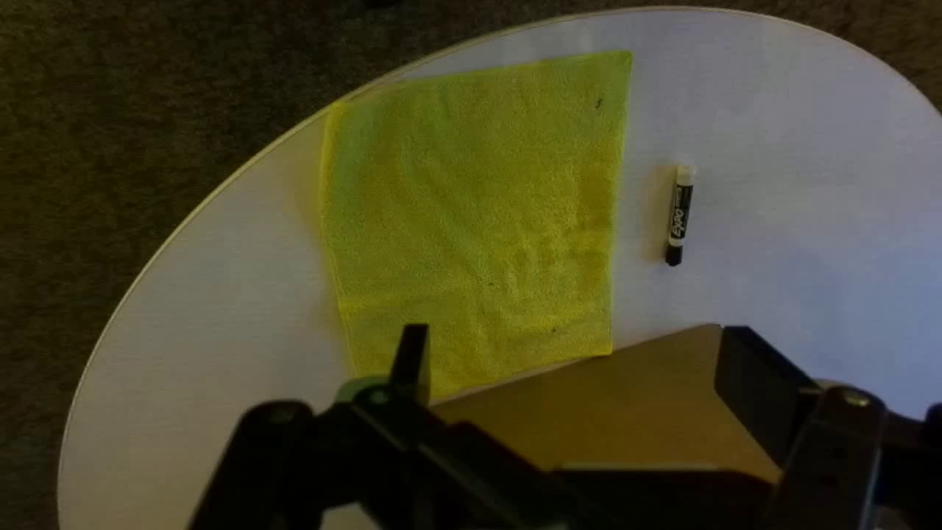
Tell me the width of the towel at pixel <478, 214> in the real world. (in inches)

Approximately 12.1 inches

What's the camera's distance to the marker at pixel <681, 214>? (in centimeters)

Approximately 60.5 centimeters

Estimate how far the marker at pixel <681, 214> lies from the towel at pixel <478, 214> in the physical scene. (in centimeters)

Approximately 23.4 centimeters

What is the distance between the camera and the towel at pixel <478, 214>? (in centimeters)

Approximately 54.7 centimeters

